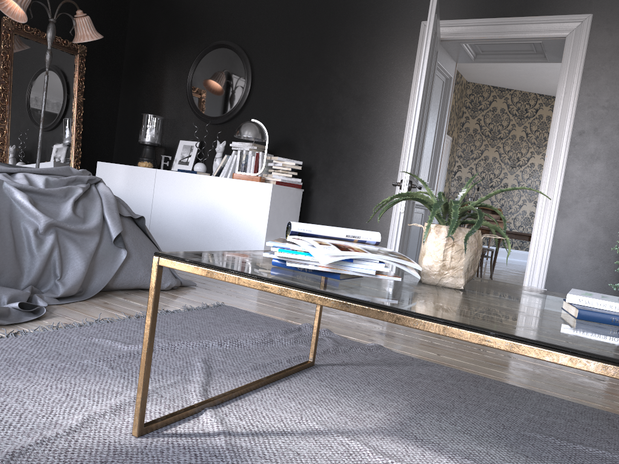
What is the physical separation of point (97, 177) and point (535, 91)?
431 inches

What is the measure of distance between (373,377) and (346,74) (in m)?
3.58

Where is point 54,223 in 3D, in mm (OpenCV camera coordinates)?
(-1480, -113, 3113)

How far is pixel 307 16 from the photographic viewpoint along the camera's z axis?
5.46m

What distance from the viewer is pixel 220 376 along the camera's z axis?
2.22 metres

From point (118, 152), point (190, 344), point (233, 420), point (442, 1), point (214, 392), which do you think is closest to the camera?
point (233, 420)

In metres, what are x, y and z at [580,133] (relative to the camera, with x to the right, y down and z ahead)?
(2.14, -0.87, 4.24)

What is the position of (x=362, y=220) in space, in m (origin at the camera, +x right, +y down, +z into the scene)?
(0.51, -0.21, 5.17)

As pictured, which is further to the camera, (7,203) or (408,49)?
(408,49)

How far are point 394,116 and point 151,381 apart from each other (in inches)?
145

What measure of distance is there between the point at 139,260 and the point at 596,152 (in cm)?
353

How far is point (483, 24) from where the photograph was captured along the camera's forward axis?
4579mm

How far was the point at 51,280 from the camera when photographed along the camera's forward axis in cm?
313

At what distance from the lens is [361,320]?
12.3 feet

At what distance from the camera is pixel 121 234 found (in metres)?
3.58

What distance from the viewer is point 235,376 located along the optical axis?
2.25 m

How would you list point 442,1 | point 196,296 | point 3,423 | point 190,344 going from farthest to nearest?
point 442,1 > point 196,296 > point 190,344 > point 3,423

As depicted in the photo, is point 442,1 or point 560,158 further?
point 442,1

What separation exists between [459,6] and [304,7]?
1606 millimetres

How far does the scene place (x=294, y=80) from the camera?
18.2 feet

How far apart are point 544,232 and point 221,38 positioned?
401cm

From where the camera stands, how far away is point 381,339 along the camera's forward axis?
10.7ft
